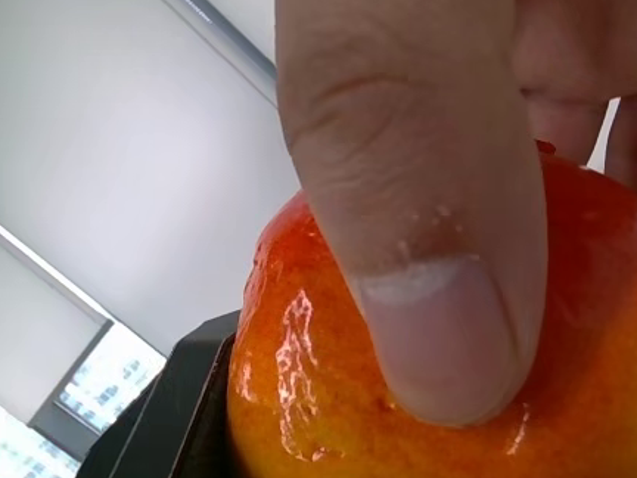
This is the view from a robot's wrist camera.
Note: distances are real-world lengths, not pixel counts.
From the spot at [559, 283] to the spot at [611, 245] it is 0.8 cm.
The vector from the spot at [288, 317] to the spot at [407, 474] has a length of 2.1 cm.
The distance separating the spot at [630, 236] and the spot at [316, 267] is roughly 3.6 cm.
